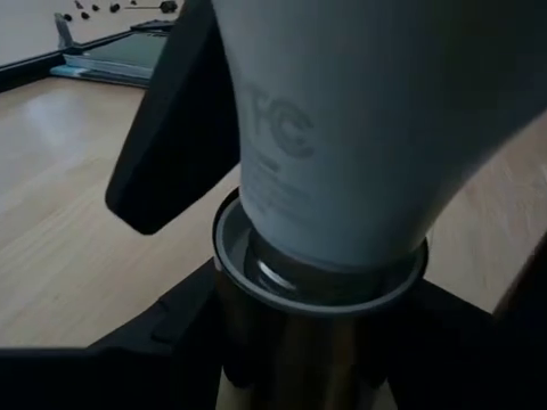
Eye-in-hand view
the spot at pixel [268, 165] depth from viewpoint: 57 millimeters
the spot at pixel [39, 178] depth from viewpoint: 233 millimeters
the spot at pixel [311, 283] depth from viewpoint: 69 millimeters
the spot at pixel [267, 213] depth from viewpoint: 64 millimeters
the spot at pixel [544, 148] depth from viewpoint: 276 millimeters
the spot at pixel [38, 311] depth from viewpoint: 147 millimeters
